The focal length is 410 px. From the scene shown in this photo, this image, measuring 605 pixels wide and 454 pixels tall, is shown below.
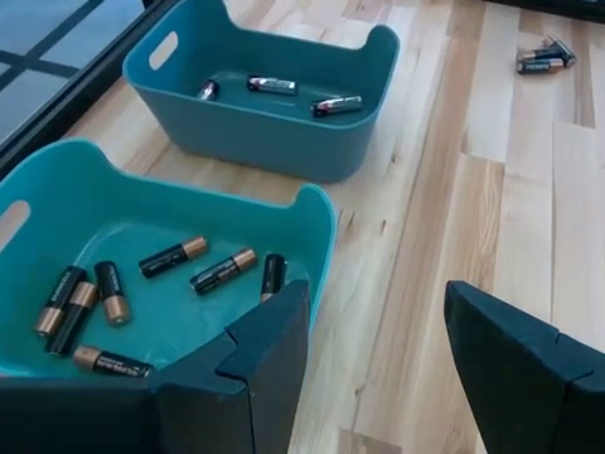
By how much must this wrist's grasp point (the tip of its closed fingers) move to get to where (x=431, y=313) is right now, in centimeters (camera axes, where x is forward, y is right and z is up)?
(18.3, 7.3, -4.3)

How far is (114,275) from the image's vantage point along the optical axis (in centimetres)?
30.1

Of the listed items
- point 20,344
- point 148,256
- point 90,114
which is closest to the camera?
point 20,344

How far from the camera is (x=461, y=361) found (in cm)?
9.1

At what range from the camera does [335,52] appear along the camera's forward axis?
39.1cm

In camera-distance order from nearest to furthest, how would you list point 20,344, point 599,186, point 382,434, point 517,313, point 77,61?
point 517,313
point 382,434
point 20,344
point 599,186
point 77,61

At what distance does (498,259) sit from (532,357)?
0.277 metres

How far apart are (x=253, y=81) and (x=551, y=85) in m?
0.327

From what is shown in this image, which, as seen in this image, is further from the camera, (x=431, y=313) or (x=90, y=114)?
(x=90, y=114)

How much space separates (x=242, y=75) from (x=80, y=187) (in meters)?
0.208

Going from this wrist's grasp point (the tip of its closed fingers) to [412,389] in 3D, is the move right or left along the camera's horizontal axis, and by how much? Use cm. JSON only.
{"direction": "right", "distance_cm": 5.2}

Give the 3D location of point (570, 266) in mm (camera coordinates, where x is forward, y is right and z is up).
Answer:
(306, 215, -32)

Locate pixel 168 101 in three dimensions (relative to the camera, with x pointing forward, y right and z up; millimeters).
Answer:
(319, -100, 95)

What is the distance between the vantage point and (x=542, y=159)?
37.0 centimetres

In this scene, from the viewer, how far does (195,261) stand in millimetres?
317

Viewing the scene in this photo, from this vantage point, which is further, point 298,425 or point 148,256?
point 148,256

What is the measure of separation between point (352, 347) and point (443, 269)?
0.313 ft

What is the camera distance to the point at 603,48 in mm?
468

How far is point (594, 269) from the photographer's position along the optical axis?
304 millimetres

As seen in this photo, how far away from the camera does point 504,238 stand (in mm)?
323

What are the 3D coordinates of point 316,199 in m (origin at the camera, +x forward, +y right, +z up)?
(0.258, 0.010, 0.017)

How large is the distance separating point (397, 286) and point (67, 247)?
9.57 inches

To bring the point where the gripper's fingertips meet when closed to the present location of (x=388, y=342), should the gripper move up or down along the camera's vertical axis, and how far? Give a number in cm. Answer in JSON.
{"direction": "down", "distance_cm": 6.0}

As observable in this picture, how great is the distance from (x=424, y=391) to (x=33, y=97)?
1.866 meters

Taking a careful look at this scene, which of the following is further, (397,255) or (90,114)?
(90,114)

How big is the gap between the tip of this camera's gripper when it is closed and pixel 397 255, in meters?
0.217

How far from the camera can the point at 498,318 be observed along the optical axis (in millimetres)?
77
